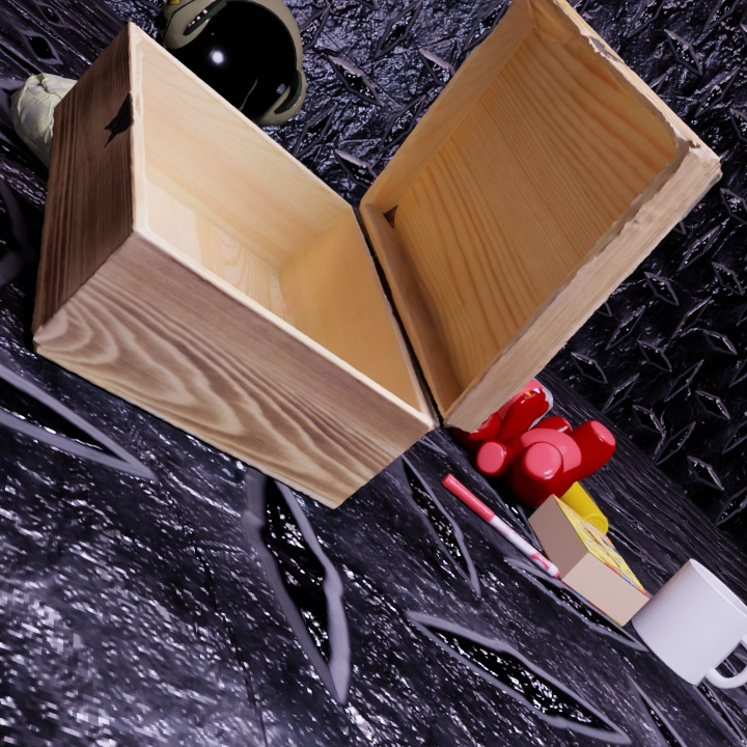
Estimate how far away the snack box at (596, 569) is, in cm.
98.4
